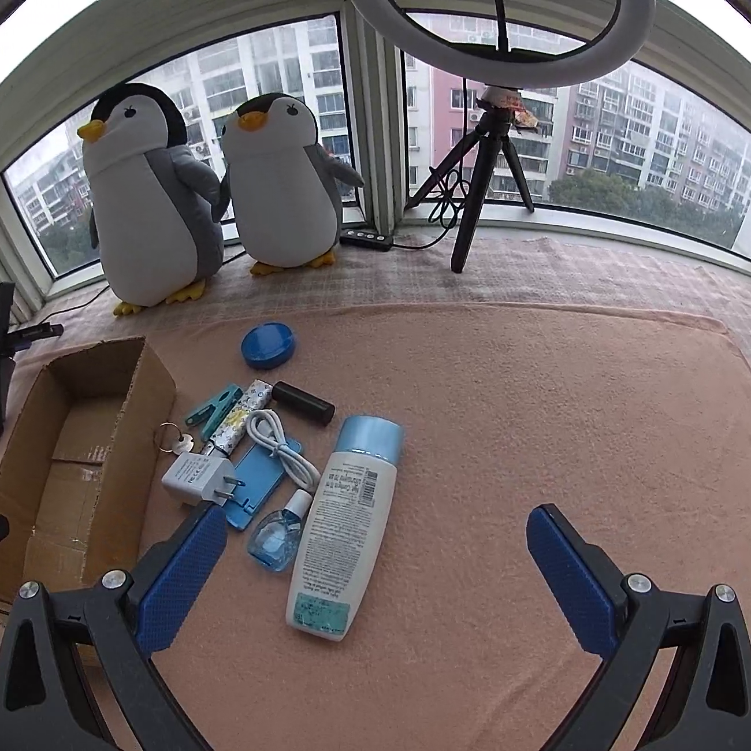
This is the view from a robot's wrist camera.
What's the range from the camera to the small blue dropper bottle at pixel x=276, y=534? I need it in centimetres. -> about 20.1 cm
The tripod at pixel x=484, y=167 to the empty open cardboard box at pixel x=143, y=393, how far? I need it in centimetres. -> about 38.0 cm
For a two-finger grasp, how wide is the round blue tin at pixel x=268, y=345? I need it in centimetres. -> about 4.8 cm
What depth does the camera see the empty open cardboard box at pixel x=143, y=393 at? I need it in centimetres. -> about 23.9 cm
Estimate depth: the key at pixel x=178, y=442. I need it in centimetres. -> about 26.2 cm
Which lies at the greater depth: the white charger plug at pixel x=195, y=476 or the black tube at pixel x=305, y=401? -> the black tube
